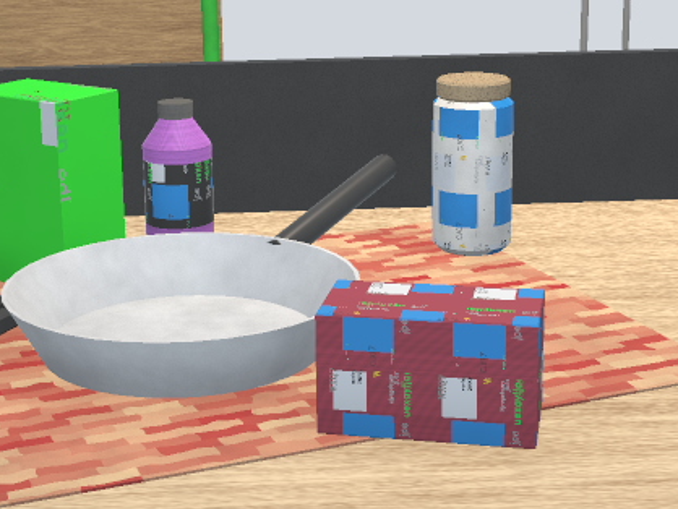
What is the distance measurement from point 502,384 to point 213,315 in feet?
0.932

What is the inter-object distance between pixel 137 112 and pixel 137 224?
0.266 metres

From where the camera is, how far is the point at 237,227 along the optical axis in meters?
1.250

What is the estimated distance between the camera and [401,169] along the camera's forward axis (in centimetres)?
153.7

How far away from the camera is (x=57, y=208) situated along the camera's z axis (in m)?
1.040

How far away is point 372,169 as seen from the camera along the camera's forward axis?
3.772 ft

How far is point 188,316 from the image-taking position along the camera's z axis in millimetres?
1003

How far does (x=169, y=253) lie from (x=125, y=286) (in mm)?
42

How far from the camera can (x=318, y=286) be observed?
39.52 inches

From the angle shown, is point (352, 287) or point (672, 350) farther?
point (672, 350)

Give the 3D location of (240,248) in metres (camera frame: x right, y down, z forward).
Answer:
(-0.073, -0.004, 1.053)

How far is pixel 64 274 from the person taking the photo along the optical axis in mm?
1009

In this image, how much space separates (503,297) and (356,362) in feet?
0.311

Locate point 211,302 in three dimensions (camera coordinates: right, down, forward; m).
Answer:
(-0.093, 0.035, 1.034)

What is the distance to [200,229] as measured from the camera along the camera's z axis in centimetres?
119.9

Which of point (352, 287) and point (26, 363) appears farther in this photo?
point (26, 363)
